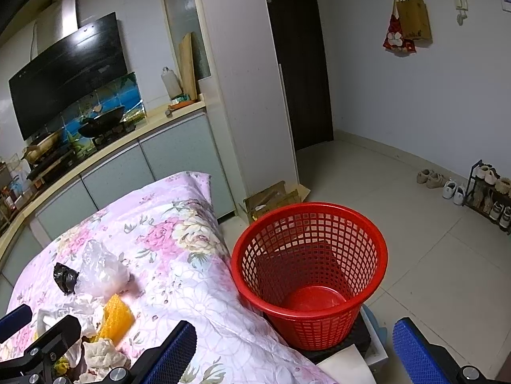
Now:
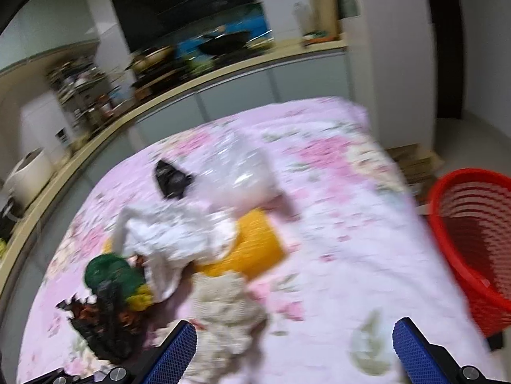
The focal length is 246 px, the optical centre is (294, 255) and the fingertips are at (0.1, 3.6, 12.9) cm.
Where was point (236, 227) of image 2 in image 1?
[104, 309]
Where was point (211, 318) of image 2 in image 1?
[95, 366]
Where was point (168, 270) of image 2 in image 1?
[73, 345]
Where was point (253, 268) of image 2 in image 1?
[118, 334]
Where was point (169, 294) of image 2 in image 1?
[78, 361]
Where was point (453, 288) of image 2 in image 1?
[238, 317]
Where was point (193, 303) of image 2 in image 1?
[85, 359]
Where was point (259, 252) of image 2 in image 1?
[117, 323]
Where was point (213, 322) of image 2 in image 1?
[97, 368]
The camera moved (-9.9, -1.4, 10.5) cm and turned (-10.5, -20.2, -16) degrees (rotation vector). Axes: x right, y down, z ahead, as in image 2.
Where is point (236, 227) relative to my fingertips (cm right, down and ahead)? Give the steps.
Match in image 1: (104, 309)
Lens distortion: too large to triangulate
Estimated depth ≈ 20.1 cm
Right of the camera = (x − centre x) × depth ÷ focal length = (236 − 294) × 20.1 ÷ 246 = -4.7 cm
Down from the camera = (y − centre y) × depth ÷ focal length = (227 − 255) × 20.1 ÷ 246 = -2.3 cm
Offset = (right, down, depth) − fingertips = (-4.7, -2.3, 20.1) − (0.1, 3.6, 12.9) = (-4.8, -5.9, 7.2) cm
Between the fingers? no
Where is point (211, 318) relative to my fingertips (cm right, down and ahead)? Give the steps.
Match in image 1: (95, 366)
Lens distortion: too large to triangulate
Estimated depth ≈ 13.9 cm
Right of the camera ≈ -5.0 cm
Down from the camera ≈ 3.8 cm
Offset = (right, down, depth) − fingertips = (-5.0, 3.8, 13.9) − (0.1, 3.6, 12.9) = (-5.1, 0.2, 1.0) cm
Between the fingers? no
